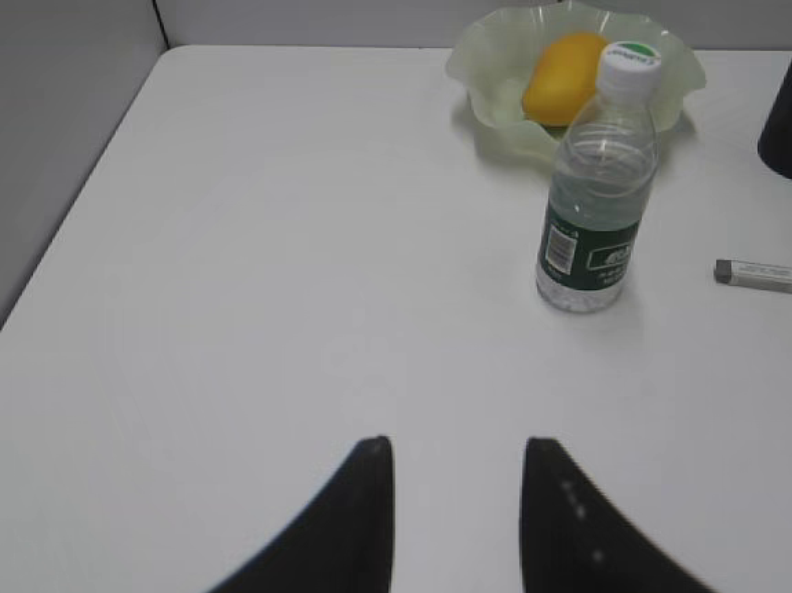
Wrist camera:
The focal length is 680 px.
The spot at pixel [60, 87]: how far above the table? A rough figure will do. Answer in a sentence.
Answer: Its height is 70 millimeters.
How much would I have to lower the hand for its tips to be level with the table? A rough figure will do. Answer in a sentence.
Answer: The tips are 232 millimeters up.
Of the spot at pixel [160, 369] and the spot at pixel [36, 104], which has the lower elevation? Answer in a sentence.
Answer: The spot at pixel [160, 369] is lower.
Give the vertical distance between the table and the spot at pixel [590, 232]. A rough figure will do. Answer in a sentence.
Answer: Its height is 73 millimeters.
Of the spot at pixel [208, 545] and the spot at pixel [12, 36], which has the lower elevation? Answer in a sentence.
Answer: It's the spot at pixel [208, 545].
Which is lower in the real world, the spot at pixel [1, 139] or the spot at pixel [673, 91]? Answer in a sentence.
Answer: It's the spot at pixel [673, 91].
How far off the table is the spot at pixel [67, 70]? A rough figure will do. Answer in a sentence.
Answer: Its height is 75 millimeters.
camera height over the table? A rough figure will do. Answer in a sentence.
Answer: The camera is at 345 millimeters.
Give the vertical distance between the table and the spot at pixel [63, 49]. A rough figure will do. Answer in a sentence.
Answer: It's 88 millimeters up.
